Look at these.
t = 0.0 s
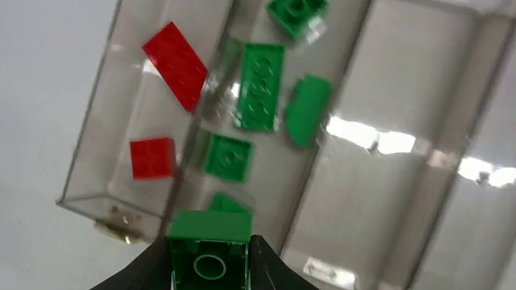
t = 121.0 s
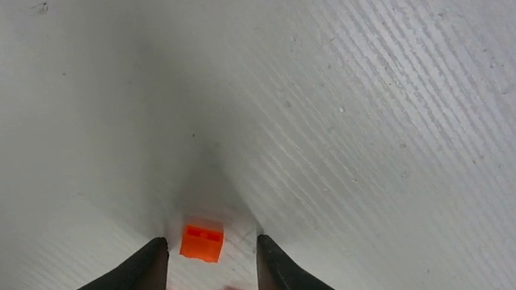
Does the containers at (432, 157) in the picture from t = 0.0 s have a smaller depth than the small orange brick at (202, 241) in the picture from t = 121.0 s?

no

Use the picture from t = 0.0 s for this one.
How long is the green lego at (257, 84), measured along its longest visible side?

66 mm

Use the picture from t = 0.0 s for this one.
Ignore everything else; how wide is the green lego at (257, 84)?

31 mm

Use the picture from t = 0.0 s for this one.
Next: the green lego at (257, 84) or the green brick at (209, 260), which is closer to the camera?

the green brick

